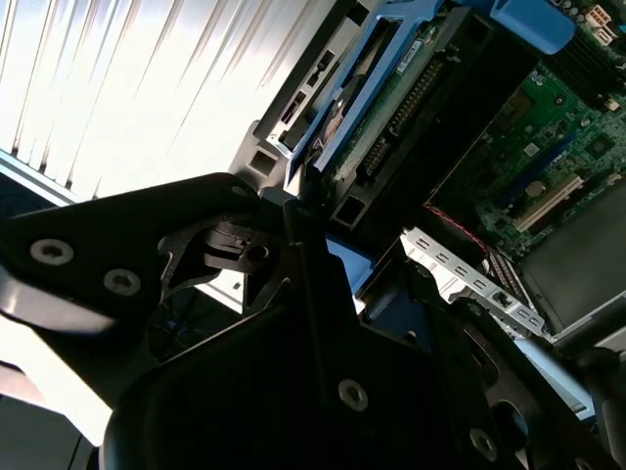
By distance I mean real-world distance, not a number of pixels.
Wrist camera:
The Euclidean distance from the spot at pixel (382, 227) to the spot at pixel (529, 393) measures 6 centimeters.
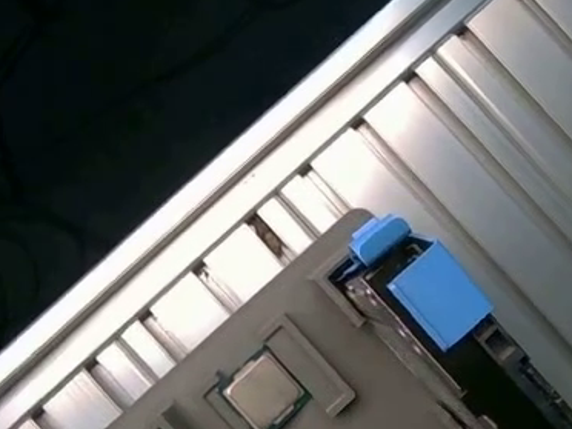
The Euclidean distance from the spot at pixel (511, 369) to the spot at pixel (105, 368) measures 24 centimeters.
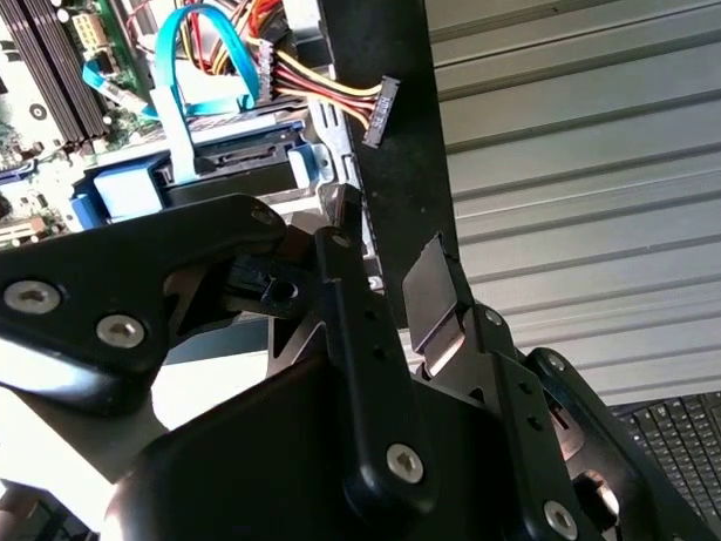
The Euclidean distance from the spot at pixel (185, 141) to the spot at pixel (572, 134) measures 29 centimeters.
